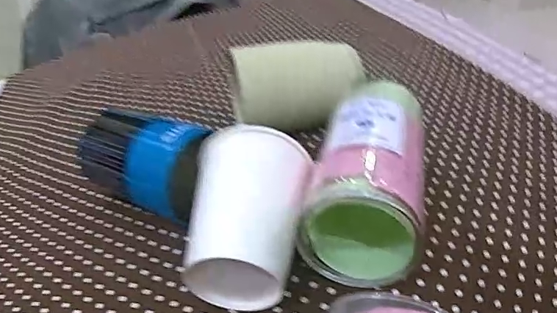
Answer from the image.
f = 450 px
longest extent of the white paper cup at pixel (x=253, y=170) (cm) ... 10.5
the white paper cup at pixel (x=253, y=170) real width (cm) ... 5.7
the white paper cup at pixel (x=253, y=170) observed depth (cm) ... 24.6
